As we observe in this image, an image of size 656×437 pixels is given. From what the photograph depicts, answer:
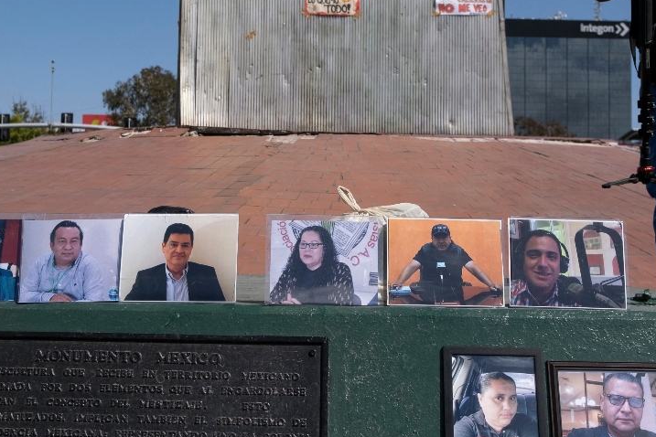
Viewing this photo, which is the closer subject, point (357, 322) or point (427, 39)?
point (357, 322)

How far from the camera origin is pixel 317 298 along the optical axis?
2271 mm

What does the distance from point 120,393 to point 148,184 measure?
5.79 meters

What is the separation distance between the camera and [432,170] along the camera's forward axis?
857cm

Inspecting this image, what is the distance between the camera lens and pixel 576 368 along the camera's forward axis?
7.12 ft

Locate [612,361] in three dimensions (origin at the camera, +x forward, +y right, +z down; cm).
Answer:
(218, 80, 40)

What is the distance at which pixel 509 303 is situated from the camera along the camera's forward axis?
227 centimetres

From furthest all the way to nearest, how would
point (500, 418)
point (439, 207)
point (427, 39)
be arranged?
point (427, 39) → point (439, 207) → point (500, 418)

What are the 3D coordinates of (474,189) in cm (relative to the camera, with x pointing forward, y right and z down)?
(750, 144, -29)

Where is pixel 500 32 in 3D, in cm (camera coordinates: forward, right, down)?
(1224, 280, -302)

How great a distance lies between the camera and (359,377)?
85.6 inches

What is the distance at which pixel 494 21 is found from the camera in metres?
12.1

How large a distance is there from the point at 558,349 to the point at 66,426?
1419 millimetres

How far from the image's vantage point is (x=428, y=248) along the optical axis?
2.30 meters

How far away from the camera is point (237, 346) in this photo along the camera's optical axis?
224 cm

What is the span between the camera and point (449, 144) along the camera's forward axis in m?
10.9

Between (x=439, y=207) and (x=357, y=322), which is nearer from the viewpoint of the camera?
(x=357, y=322)

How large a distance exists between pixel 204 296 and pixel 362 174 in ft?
19.4

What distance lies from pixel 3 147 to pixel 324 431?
10413mm

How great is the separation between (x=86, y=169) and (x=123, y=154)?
1.02m

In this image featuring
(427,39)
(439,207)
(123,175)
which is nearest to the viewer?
(439,207)

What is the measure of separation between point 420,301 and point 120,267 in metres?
0.92

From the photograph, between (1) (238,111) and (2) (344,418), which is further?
(1) (238,111)
